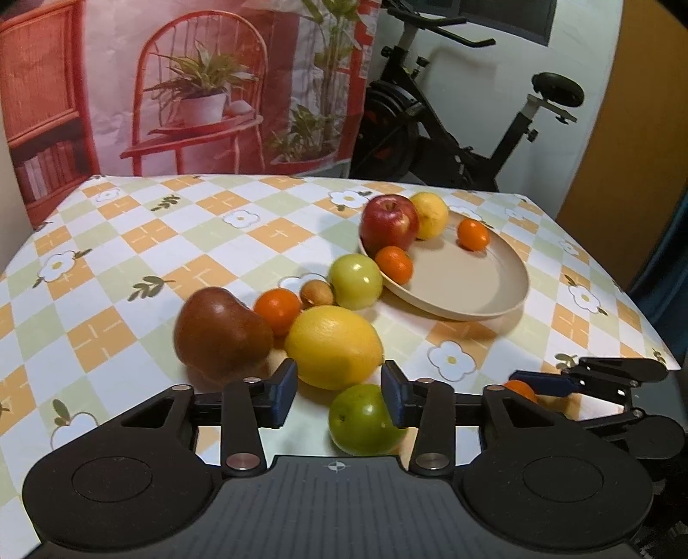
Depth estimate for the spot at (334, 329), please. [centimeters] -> 19.1 centimeters
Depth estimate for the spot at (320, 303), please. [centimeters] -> 25.7 centimeters
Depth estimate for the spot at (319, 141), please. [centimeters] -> 112.5 centimeters
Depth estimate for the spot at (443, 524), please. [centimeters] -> 4.2 centimeters
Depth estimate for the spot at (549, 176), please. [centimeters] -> 111.8 centimeters
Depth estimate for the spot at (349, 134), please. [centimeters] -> 122.5 centimeters
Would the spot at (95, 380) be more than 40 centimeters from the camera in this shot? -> nope
